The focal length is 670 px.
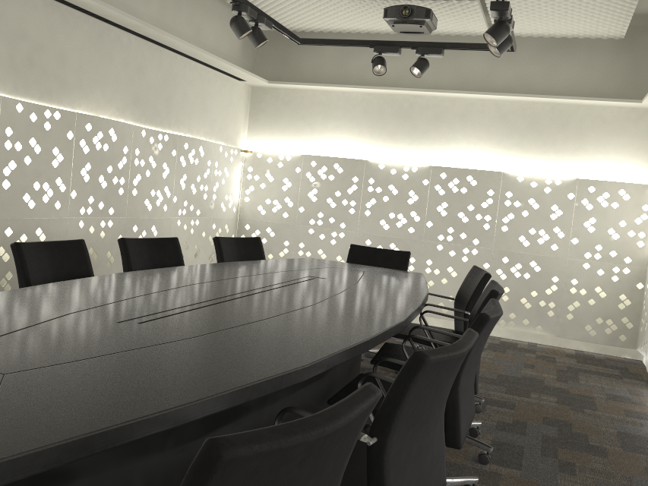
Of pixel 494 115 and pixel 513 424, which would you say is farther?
pixel 494 115

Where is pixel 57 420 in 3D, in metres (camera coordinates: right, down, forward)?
(-0.44, 0.29, 1.12)

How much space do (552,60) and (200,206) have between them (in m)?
3.20

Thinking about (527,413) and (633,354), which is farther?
(633,354)

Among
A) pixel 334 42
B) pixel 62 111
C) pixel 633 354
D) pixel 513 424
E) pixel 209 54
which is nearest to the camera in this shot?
pixel 513 424

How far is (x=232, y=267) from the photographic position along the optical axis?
3.38 metres

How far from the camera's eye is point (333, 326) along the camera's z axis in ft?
7.08

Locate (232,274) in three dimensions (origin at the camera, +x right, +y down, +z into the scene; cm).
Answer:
(-43, 15, 313)

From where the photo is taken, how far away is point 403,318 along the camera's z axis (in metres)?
2.44

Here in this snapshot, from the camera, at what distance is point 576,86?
5545mm

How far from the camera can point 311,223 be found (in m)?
6.34

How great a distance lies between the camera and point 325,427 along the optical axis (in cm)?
98

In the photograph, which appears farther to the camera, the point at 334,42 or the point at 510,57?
the point at 510,57

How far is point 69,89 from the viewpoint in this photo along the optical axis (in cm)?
413

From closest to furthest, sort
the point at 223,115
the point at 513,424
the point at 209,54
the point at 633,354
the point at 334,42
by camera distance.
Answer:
the point at 513,424 < the point at 334,42 < the point at 209,54 < the point at 633,354 < the point at 223,115

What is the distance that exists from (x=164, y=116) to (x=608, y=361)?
3940 millimetres

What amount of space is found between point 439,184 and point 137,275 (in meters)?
3.54

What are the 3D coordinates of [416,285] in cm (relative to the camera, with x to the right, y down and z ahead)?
(47, 22, 344)

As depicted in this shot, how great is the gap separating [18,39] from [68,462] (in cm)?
329

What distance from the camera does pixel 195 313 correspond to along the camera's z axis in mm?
2139

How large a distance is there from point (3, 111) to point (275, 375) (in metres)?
2.80

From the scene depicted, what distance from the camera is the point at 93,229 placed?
451 cm

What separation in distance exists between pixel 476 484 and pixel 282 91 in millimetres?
4611
